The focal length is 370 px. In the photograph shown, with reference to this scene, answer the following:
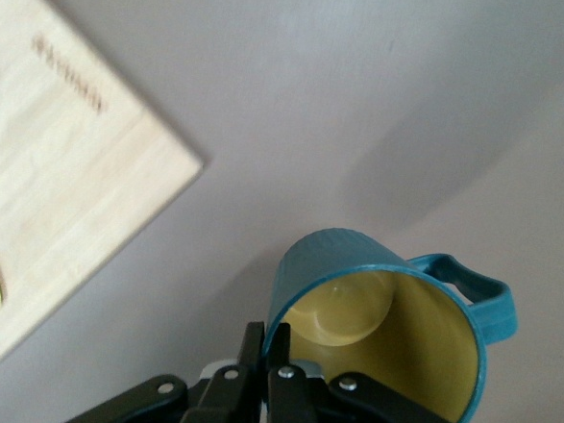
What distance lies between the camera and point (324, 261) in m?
0.148

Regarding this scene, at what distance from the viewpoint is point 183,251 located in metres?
0.341

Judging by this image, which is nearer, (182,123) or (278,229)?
(182,123)

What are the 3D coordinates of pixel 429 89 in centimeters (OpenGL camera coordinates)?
(12.6, 10.4, -31.0)

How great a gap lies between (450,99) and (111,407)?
32.0 centimetres

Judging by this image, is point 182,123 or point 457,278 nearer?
point 457,278

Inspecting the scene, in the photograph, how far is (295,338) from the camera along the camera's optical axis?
0.717 feet

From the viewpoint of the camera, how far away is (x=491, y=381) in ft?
1.252

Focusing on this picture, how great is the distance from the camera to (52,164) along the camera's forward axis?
302 mm

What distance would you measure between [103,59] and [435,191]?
0.301 metres

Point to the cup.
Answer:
[387, 330]

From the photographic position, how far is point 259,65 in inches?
11.96

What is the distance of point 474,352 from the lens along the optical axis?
136 millimetres

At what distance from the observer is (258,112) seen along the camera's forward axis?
0.313 metres

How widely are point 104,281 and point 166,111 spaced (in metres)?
0.166

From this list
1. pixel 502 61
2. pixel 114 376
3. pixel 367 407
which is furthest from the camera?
pixel 114 376

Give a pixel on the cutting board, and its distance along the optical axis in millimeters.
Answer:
(61,165), 302 millimeters

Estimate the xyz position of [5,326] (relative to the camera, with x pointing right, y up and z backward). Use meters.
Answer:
(-0.245, -0.101, -0.335)

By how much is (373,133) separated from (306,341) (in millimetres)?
186
